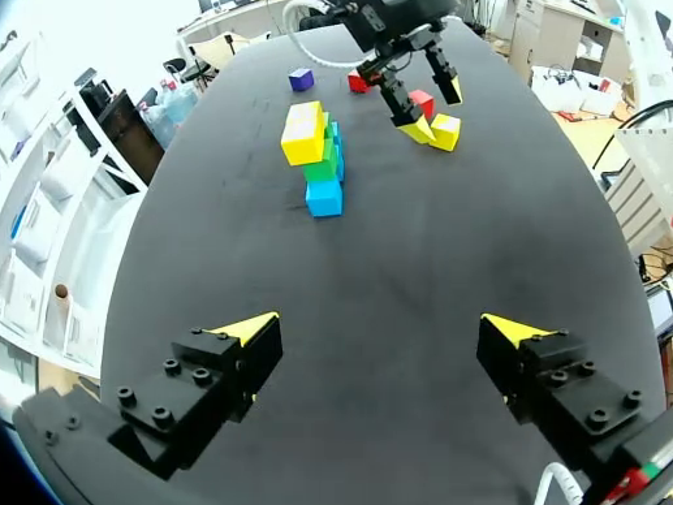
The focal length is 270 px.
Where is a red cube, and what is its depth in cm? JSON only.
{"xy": [422, 98], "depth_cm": 34.2}
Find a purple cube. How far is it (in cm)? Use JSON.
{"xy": [301, 78], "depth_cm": 41.4}
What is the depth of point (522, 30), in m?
1.506
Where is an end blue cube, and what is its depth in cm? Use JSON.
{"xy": [323, 195], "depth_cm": 26.1}
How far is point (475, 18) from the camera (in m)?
2.115
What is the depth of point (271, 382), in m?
0.194
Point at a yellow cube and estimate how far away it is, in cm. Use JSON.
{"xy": [445, 126], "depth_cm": 30.4}
